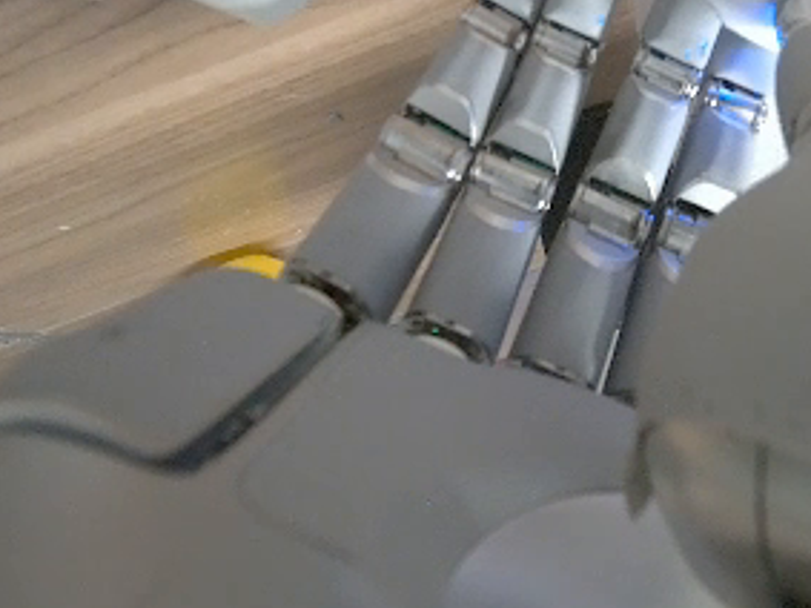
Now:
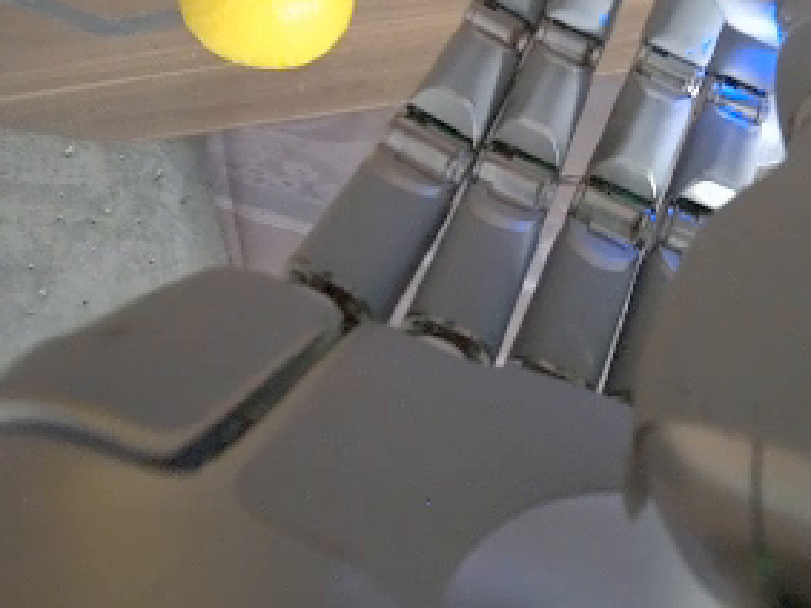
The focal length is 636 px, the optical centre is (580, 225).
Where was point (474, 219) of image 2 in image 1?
moved
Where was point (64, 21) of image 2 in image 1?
hidden
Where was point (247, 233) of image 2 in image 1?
hidden
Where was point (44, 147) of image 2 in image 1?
hidden
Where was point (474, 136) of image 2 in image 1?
on the gripper
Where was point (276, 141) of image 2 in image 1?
hidden
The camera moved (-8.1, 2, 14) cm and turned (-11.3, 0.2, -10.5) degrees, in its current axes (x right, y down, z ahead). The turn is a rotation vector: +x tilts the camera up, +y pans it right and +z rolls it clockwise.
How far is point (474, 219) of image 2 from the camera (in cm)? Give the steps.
Match in image 1: it moved, so can't triangulate
Depth by eye: about 10.3 cm
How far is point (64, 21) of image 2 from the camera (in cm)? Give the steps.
Match in image 1: hidden, so can't triangulate
Depth by eye: about 31.8 cm
